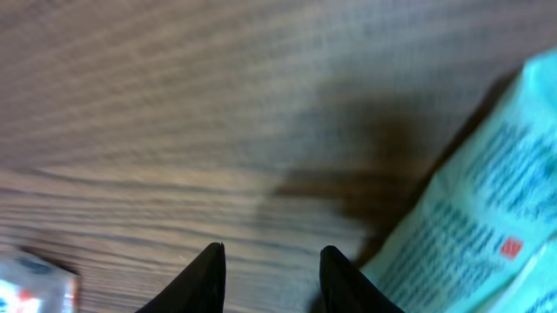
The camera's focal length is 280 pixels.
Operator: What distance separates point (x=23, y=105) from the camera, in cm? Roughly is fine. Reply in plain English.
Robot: Measured from the camera, point (x=23, y=105) is 15 cm away.
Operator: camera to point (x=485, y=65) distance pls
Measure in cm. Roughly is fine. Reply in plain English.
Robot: The range from the camera to point (x=485, y=65) is 9 cm.
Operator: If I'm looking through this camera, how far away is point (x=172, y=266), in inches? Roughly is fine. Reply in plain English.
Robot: Relative to the camera, point (x=172, y=266) sits at a depth of 6 in.
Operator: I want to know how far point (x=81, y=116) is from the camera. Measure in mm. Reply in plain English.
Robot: Measured from the camera, point (x=81, y=116) is 144 mm away.
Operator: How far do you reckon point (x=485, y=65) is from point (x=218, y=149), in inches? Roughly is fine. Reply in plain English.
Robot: Going straight from point (x=485, y=65) to point (x=218, y=149) covers 4 in.
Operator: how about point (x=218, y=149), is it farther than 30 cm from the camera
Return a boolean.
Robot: False
